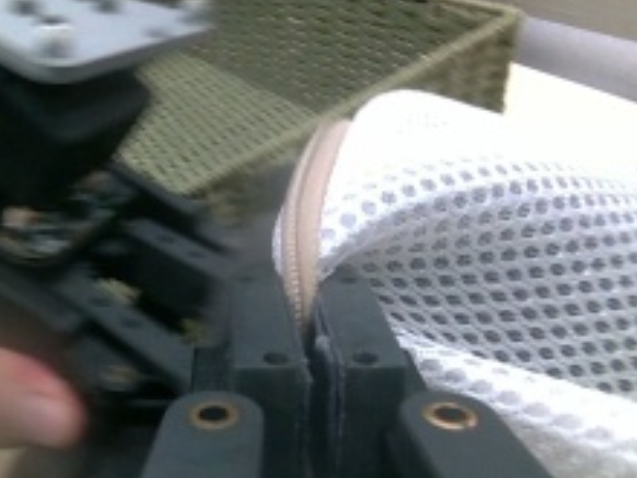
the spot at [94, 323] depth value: 15.0cm
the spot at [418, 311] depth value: 14.6cm
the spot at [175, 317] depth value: 19.6cm
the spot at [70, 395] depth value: 14.7cm
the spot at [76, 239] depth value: 16.3cm
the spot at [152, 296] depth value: 19.4cm
